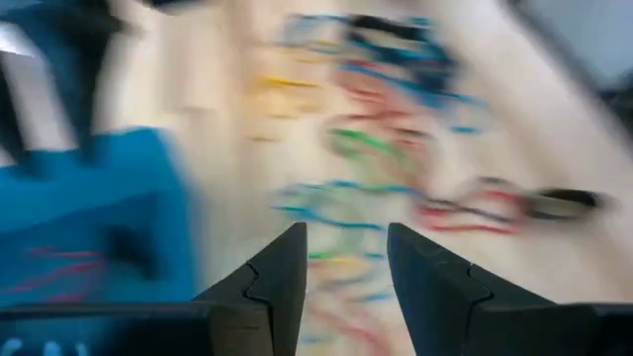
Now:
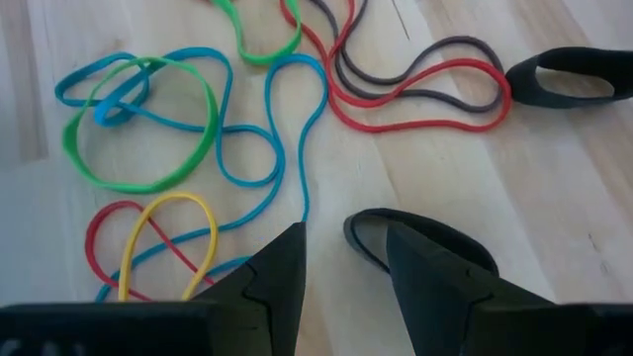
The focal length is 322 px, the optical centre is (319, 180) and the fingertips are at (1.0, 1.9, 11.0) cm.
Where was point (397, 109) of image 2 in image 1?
[454, 218]
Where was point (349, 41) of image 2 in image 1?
[428, 180]
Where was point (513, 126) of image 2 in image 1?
[526, 231]
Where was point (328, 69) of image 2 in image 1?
[417, 196]
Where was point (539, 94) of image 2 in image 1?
[539, 214]
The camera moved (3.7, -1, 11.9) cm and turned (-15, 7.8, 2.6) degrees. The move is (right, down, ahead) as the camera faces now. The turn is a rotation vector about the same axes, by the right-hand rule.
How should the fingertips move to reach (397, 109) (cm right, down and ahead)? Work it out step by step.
In image 1: (454, 218)
Lens distortion: small, but the shift is too small to rely on once the turn is undone
Estimated depth ≈ 14.2 cm
Right of the camera = (x - centre x) * depth / focal length = (397 - 319) * 14.2 / 322 = 3.4 cm
Down from the camera = (y - centre y) * depth / focal length = (109 - 180) * 14.2 / 322 = -3.1 cm
From the fingertips = (right, down, depth) - fingertips = (3.4, -3.1, 14.2) - (1.0, 1.9, 11.0) = (2.4, -5.0, 3.2) cm
Is that point where the fingertips would close? no
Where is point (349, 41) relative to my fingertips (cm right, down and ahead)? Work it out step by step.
In image 1: (428, 180)
Lens distortion: small
Corrected for the turn = (428, 180) rotated by (15, -7.8, -2.6) degrees = (382, 91)
Shift in y = 91 - 41 = 50 px
Pixels from centre = 91 - 180 = -89 px
Depth = (focal length * move down - pixels from centre * move ahead) / shift = (322 * (-1) - (-89) * 11.9) / 50 = (-322 - (-1059.1)) / 50 = 737.1 / 50 = 14.7 cm
Right of the camera = (x - centre x) * depth / focal length = (349 - 319) * 14.7 / 322 = 1.4 cm
Down from the camera = (y - centre y) * depth / focal length = (41 - 180) * 14.7 / 322 = -6.3 cm
From the fingertips = (right, down, depth) - fingertips = (1.4, -6.3, 14.7) - (1.0, 1.9, 11.0) = (0.4, -8.2, 3.7) cm
Is that point where the fingertips would close? no
